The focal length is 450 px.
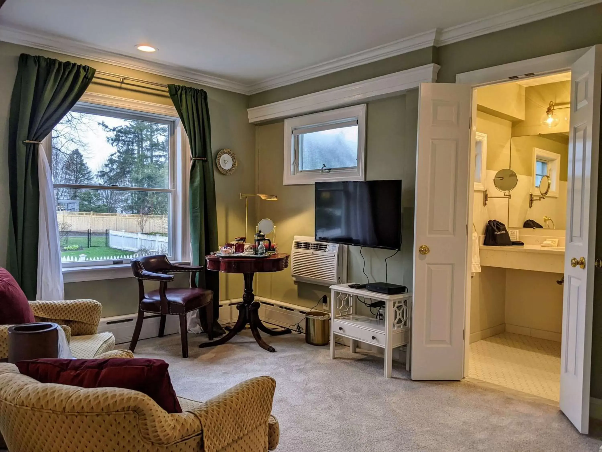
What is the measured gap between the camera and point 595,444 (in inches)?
94.6

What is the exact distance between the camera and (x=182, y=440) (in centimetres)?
135

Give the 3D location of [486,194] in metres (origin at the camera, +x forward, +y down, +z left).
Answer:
(4.42, -0.31, -1.82)

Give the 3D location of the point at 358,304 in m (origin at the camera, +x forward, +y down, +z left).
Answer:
(4.00, 0.70, -0.51)

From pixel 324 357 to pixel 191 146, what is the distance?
2.34m

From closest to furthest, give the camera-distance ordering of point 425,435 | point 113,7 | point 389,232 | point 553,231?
point 425,435
point 113,7
point 389,232
point 553,231

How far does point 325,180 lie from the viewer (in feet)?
14.1

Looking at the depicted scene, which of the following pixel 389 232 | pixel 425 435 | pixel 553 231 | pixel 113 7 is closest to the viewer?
pixel 425 435

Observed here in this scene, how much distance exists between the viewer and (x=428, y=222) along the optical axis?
3.24 meters

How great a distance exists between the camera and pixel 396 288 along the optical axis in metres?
3.37

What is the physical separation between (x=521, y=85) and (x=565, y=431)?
344 cm

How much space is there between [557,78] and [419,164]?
7.03ft

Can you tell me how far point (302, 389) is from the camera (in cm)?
308

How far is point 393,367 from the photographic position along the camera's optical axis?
3.54 metres

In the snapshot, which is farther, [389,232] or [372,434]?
[389,232]

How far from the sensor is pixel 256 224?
5.06 meters

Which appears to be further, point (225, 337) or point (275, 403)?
point (225, 337)

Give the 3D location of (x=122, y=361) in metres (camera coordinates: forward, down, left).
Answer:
(1.37, 0.41, 0.54)

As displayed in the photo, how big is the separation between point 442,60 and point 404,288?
5.78 feet

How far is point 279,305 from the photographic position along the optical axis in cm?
474

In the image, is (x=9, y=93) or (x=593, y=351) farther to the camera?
(x=9, y=93)

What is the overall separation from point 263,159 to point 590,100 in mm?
3210

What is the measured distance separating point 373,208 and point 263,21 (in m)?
1.61
